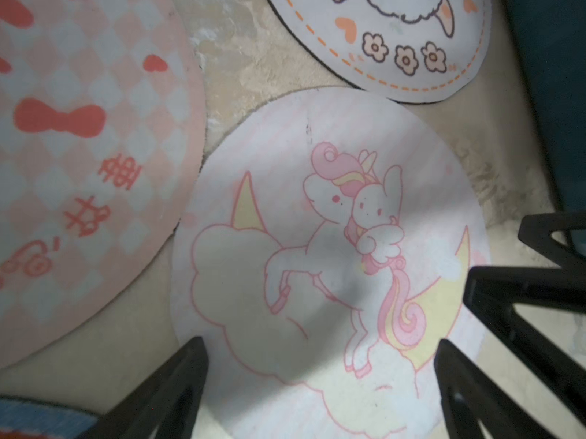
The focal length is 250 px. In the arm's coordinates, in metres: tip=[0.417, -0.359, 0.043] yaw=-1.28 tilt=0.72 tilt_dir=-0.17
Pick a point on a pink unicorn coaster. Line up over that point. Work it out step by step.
Pink unicorn coaster: at (332, 238)
Going straight down, the gripper lands at: (311, 337)
Gap right in the picture ≈ 0.008 m
Gap up in the picture ≈ 0.042 m
Picture right, in the arm's axes = (cos(yaw), sin(yaw)) = (cos(-1.28), sin(-1.28)) = (0.287, -0.958)
Picture up, in the arm's axes = (-sin(yaw), cos(yaw)) = (0.958, 0.287)
Move = gap right × picture right + gap up × picture up = 0.008 × (0.287, -0.958) + 0.042 × (0.958, 0.287) = (0.043, 0.004) m
Target = tip + move = (0.417, -0.359) + (0.043, 0.004) = (0.460, -0.355) m
Distance to move = √(0.043² + 0.004²) = 0.043 m
Already lined up (within 0.02 m)? 0.043 ≥ 0.02, so no
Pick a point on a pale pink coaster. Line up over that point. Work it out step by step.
Pale pink coaster: at (97, 112)
Going straight down, the gripper lands at: (311, 337)
Gap right in the picture ≈ -0.085 m
Gap up in the picture ≈ 0.084 m
Picture right, in the arm's axes = (cos(yaw), sin(yaw)) = (cos(-1.28), sin(-1.28)) = (0.287, -0.958)
Picture up, in the arm's axes = (-sin(yaw), cos(yaw)) = (0.958, 0.287)
Move = gap right × picture right + gap up × picture up = -0.085 × (0.287, -0.958) + 0.084 × (0.958, 0.287) = (0.056, 0.106) m
Target = tip + move = (0.417, -0.359) + (0.056, 0.106) = (0.473, -0.253) m
Distance to move = √(0.056² + 0.106²) = 0.120 m
Already lined up (within 0.02 m)? 0.120 ≥ 0.02, so no
